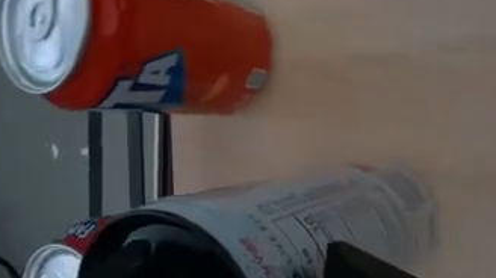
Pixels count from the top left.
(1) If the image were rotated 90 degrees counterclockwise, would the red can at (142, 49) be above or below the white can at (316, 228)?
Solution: Below.
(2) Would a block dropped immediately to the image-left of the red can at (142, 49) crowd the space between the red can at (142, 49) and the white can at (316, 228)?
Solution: No.
